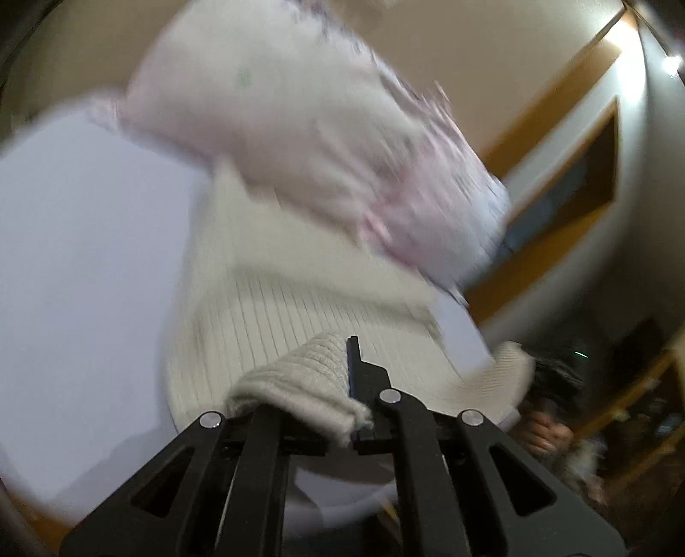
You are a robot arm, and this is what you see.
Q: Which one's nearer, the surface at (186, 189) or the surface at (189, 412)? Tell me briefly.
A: The surface at (189, 412) is nearer the lens.
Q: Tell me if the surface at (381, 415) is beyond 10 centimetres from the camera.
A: No
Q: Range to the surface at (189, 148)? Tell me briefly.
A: The depth is 28.8 centimetres.
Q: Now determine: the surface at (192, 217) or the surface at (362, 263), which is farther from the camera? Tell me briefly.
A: The farther one is the surface at (362, 263).
